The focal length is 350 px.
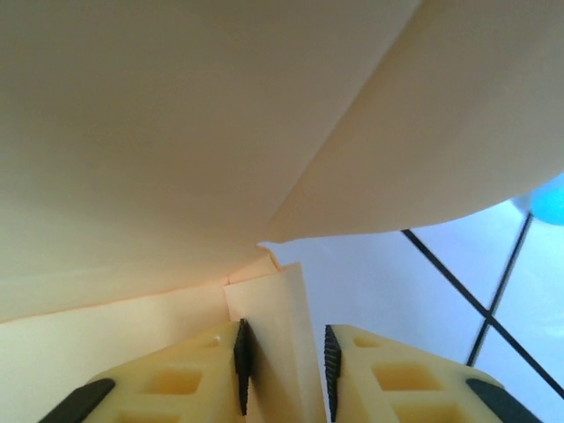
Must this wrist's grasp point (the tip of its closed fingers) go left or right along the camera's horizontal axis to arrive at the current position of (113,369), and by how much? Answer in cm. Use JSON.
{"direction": "left", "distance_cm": 3.4}

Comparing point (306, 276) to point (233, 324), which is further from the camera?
point (306, 276)

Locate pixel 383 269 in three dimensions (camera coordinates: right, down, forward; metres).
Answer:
(0.038, 0.020, 0.131)

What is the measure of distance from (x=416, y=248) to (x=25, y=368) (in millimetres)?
131

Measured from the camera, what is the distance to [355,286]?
0.124 m

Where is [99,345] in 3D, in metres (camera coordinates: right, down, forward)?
(-0.047, 0.033, 0.088)

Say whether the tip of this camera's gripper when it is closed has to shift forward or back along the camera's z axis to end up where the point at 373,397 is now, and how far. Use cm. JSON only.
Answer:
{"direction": "back", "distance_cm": 3.6}

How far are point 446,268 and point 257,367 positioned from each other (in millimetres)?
94

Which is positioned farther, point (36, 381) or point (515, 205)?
point (515, 205)

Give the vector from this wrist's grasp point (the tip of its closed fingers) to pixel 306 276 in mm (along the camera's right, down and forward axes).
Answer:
(6, -14, 25)

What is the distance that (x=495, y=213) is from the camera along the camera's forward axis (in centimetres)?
16.4

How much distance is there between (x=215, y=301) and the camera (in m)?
0.103

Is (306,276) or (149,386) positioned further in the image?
(306,276)

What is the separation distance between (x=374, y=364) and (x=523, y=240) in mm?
143

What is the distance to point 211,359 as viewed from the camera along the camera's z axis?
7.0 cm

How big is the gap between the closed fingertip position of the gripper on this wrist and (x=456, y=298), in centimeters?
8.6

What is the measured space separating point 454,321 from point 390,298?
0.033m

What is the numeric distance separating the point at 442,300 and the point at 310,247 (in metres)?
0.063

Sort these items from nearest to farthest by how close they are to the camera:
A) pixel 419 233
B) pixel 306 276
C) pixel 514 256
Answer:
pixel 306 276
pixel 419 233
pixel 514 256

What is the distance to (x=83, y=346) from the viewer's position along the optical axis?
87 mm

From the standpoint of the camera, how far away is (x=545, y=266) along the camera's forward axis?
17.0 centimetres

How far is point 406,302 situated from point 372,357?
0.069 m

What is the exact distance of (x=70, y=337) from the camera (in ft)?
0.284

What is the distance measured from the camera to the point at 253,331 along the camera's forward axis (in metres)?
0.089

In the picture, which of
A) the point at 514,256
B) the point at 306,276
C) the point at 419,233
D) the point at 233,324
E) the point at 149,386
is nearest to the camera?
the point at 149,386

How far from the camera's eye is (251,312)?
0.296ft

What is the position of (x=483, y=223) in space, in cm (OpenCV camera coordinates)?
(9.3, 0.4, 15.9)
